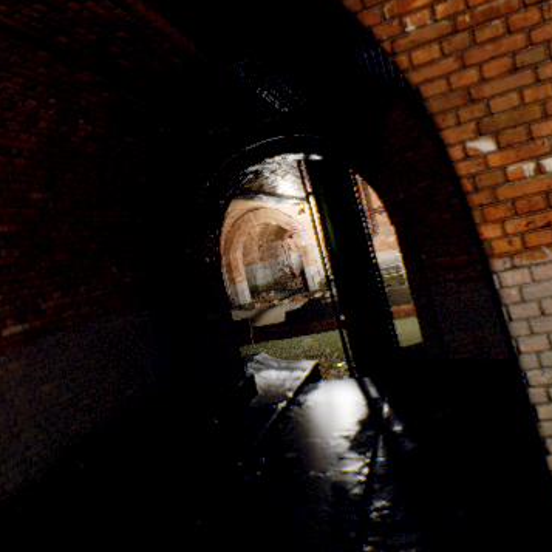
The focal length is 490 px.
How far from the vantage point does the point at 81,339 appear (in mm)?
6183

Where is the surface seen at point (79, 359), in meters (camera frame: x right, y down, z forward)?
(-2.49, 1.04, 6.10)

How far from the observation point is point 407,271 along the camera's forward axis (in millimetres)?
7794

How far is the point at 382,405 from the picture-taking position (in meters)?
7.68

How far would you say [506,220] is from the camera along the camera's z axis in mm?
2839

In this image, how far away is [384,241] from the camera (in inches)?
885

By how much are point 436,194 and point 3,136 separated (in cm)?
583

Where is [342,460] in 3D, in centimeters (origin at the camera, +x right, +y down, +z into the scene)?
(77, 223, 645)

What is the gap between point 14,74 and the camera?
156 inches

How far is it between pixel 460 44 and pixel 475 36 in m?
0.08

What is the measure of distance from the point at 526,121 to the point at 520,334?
115cm

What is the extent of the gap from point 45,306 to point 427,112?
4.75 m

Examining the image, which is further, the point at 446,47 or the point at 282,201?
the point at 282,201

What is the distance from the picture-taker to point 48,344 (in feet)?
18.5

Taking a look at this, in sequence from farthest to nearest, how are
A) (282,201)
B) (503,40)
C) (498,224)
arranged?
1. (282,201)
2. (498,224)
3. (503,40)

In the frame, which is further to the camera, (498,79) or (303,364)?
(303,364)

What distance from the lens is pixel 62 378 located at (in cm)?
577

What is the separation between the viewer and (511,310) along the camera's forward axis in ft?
9.54

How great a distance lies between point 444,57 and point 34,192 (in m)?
4.42

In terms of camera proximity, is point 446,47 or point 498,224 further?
point 498,224

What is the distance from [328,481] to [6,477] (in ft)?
11.3

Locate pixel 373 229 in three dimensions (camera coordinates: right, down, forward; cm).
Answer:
(419, -216, 2242)

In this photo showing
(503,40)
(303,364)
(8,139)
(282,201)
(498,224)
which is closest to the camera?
(503,40)
